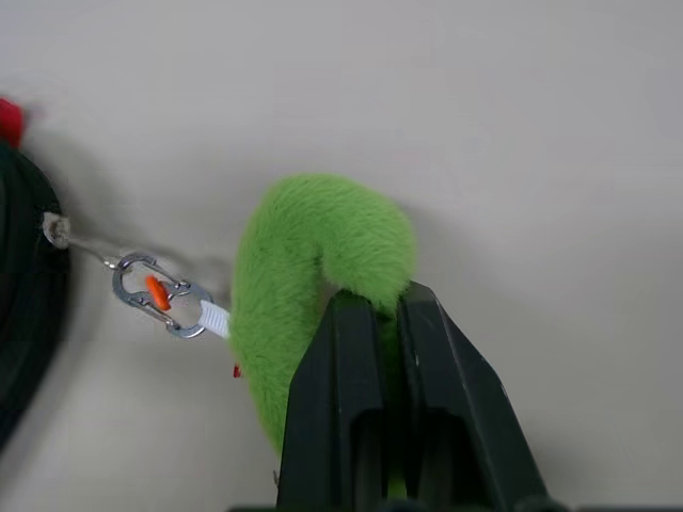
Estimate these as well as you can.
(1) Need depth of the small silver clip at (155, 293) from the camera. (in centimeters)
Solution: 11.8cm
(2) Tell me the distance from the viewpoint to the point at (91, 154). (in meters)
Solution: 0.156m
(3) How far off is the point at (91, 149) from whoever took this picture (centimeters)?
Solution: 15.7cm
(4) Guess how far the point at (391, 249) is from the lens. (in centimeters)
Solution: 8.5cm
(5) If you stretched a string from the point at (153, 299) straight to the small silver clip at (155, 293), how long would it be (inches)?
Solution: 0.1in
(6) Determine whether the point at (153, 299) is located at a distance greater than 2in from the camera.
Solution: yes
